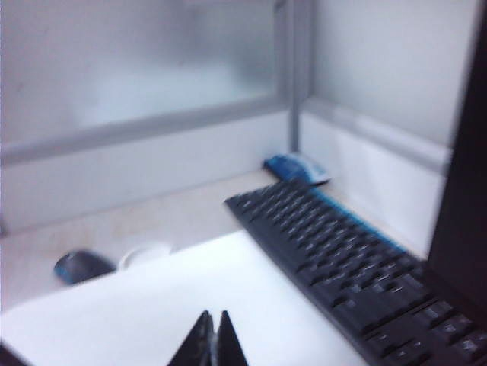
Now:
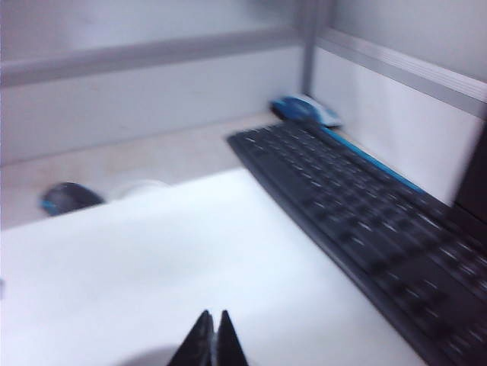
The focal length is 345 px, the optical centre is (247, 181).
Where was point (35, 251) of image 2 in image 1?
[57, 325]
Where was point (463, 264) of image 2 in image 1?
[445, 321]
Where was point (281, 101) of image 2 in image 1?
[273, 159]
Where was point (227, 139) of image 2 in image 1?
[226, 200]
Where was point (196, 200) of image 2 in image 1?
[202, 266]
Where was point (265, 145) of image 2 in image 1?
[260, 207]
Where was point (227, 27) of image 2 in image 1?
[221, 97]
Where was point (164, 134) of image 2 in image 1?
[166, 195]
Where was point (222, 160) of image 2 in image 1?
[222, 221]
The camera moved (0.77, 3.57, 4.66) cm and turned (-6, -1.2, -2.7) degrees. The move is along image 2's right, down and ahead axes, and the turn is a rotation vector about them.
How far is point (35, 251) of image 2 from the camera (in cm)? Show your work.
In image 1: (57, 325)
Lens distortion: small
Without the rotation = (57, 325) rotated by (6, 1.2, 2.7) degrees = (67, 275)
Shift in x = 67 - 35 = 32 px
Pixels from centre = 67 - 247 = -180 px
Depth = (focal length * move right - pixels from centre * move ahead) / shift = (345 * 0.77 - (-180) * 4.66) / 32 = (265.65 - (-838.8)) / 32 = 1104.45 / 32 = 34.5 cm
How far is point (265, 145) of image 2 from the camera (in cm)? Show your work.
In image 1: (260, 207)
Lens distortion: small
Without the rotation = (260, 207) rotated by (6, 1.2, 2.7) degrees = (267, 172)
Shift in y = 172 - 145 = 27 px
Pixels from centre = 172 - 181 = -9 px
Depth = (focal length * move down - pixels from centre * move ahead) / shift = (345 * 3.57 - (-9) * 4.66) / 27 = (1231.65 - (-41.94)) / 27 = 1273.59 / 27 = 47.2 cm
